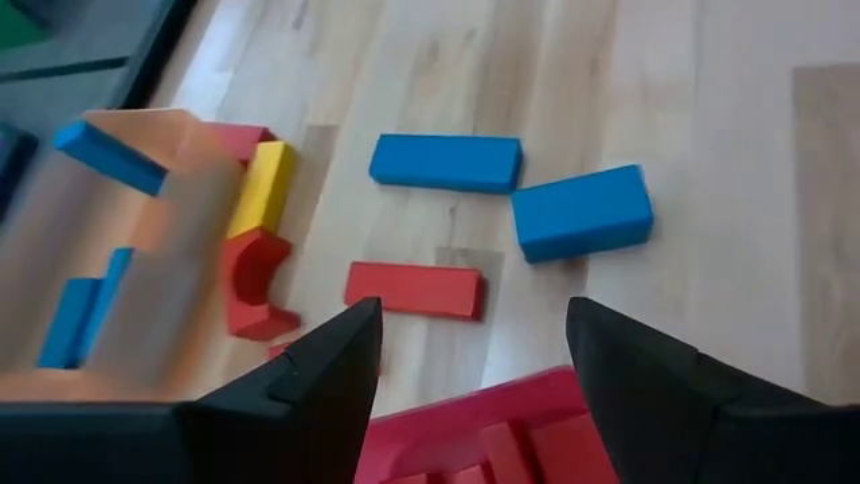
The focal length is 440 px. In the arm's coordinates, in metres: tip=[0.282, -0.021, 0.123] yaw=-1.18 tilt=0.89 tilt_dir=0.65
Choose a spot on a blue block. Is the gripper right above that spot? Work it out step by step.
Blue block: pixel (583, 214)
Going straight down, the gripper lands at: (516, 380)
Gap right in the picture ≈ 0.036 m
Gap up in the picture ≈ 0.073 m
Picture right, in the arm's axes = (cos(yaw), sin(yaw)) = (cos(-1.18), sin(-1.18)) = (0.381, -0.925)
Picture up, in the arm's axes = (-sin(yaw), cos(yaw)) = (0.925, 0.381)
Move = gap right × picture right + gap up × picture up = 0.036 × (0.381, -0.925) + 0.073 × (0.925, 0.381) = (0.081, -0.005) m
New position = tip + move = (0.282, -0.021) + (0.081, -0.005) = (0.363, -0.026) m
Distance to move = √(0.081² + (-0.005)²) = 0.081 m
Lined up (within 0.02 m)? 0.081 ≥ 0.02, so no
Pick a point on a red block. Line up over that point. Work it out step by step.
Red block: pixel (422, 289)
Going straight down, the gripper lands at: (516, 380)
Gap right in the picture ≈ -0.048 m
Gap up in the picture ≈ 0.054 m
Picture right, in the arm's axes = (cos(yaw), sin(yaw)) = (cos(-1.18), sin(-1.18)) = (0.381, -0.925)
Picture up, in the arm's axes = (-sin(yaw), cos(yaw)) = (0.925, 0.381)
Move = gap right × picture right + gap up × picture up = -0.048 × (0.381, -0.925) + 0.054 × (0.925, 0.381) = (0.032, 0.065) m
New position = tip + move = (0.282, -0.021) + (0.032, 0.065) = (0.314, 0.044) m
Distance to move = √(0.032² + 0.065²) = 0.072 m
Lined up already (within 0.02 m)? 0.072 ≥ 0.02, so no
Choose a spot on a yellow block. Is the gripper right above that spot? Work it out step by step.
Yellow block: pixel (266, 179)
Going straight down, the gripper lands at: (516, 380)
Gap right in the picture ≈ -0.158 m
Gap up in the picture ≈ 0.145 m
Picture right, in the arm's axes = (cos(yaw), sin(yaw)) = (cos(-1.18), sin(-1.18)) = (0.381, -0.925)
Picture up, in the arm's axes = (-sin(yaw), cos(yaw)) = (0.925, 0.381)
Move = gap right × picture right + gap up × picture up = -0.158 × (0.381, -0.925) + 0.145 × (0.925, 0.381) = (0.074, 0.201) m
New position = tip + move = (0.282, -0.021) + (0.074, 0.201) = (0.356, 0.180) m
Distance to move = √(0.074² + 0.201²) = 0.214 m
Lined up (within 0.02 m)? 0.214 ≥ 0.02, so no
